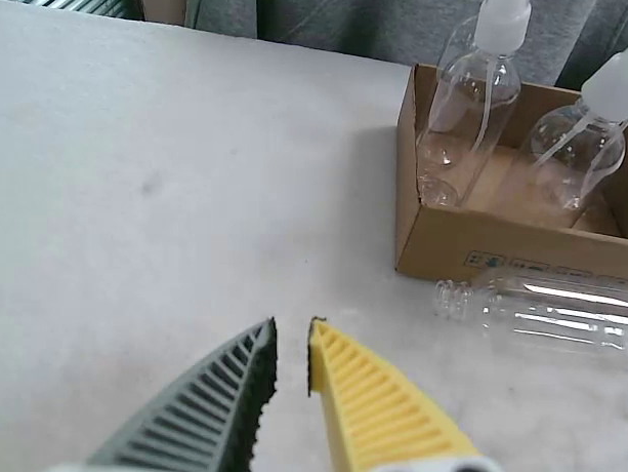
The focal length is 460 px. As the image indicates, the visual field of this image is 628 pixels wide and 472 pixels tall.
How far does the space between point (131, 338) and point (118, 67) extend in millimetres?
246

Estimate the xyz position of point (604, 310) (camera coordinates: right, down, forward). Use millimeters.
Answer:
(159, 41, 255)

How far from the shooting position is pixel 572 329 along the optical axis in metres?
0.245

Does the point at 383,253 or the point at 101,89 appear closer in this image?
the point at 383,253

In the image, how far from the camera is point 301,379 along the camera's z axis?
0.207 metres

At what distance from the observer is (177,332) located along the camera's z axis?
0.707ft

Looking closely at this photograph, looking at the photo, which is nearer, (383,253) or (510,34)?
(510,34)

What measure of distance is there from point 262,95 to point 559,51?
0.265 meters

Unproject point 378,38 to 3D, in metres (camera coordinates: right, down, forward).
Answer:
(0.060, -0.183, 0.429)

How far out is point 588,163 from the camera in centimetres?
20.6

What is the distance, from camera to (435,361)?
22.2 cm

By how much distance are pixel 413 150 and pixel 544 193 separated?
0.071 metres

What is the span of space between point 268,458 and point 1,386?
0.374ft

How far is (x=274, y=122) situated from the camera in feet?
1.123

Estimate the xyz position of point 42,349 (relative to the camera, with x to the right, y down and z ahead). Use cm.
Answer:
(-11.9, 5.0, 20.3)

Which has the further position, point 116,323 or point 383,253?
point 383,253

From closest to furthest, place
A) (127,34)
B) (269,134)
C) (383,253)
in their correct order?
(383,253), (269,134), (127,34)

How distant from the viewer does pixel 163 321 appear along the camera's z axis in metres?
0.218

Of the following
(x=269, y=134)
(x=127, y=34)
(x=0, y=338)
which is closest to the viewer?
(x=0, y=338)

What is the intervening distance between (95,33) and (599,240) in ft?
1.332

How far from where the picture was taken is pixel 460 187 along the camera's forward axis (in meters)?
0.286

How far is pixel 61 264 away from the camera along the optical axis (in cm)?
23.4

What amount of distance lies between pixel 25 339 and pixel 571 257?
258 mm
